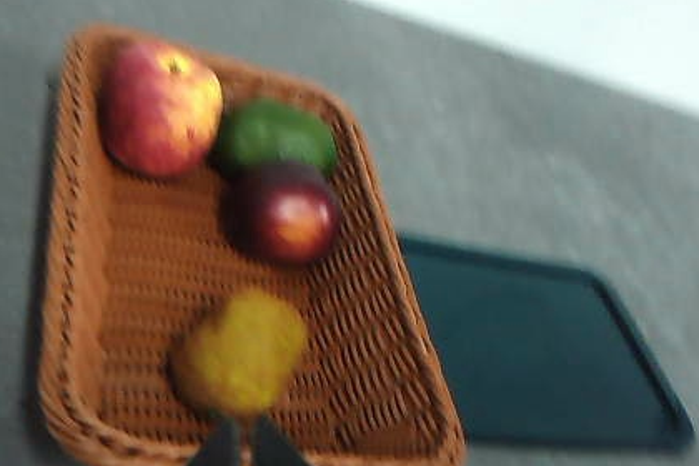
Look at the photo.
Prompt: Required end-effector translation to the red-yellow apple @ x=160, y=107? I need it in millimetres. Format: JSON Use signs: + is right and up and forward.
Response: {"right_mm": -49, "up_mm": 4, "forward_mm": 312}

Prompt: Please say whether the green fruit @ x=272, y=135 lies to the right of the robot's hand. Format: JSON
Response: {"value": true}

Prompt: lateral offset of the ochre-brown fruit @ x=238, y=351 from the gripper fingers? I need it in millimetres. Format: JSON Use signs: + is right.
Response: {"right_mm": -5}

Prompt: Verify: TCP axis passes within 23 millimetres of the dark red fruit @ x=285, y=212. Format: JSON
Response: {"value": false}

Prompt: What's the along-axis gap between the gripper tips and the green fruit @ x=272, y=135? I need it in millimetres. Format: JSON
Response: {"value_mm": 347}

